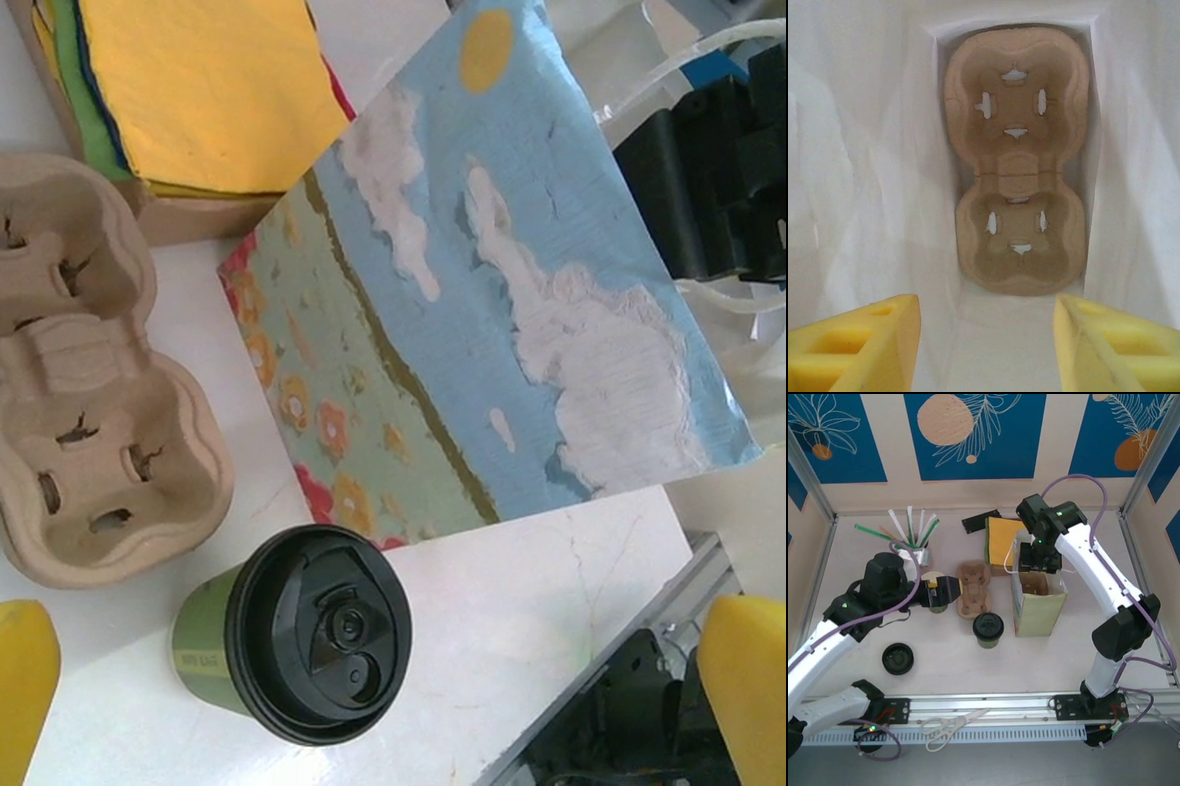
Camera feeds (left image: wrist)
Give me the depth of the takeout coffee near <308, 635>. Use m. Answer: The takeout coffee near <308, 635> sits about 0.252 m away.
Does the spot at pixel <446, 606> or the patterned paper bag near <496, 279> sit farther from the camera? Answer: Farther: the spot at pixel <446, 606>
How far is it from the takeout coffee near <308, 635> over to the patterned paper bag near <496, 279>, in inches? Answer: Best guess: 6.4 in.
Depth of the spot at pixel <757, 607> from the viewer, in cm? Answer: It's roughly 8.6 cm from the lens.
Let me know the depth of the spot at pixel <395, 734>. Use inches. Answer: The spot at pixel <395, 734> sits about 15.7 in away.
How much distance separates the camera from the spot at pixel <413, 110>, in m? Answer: That's 0.279 m.
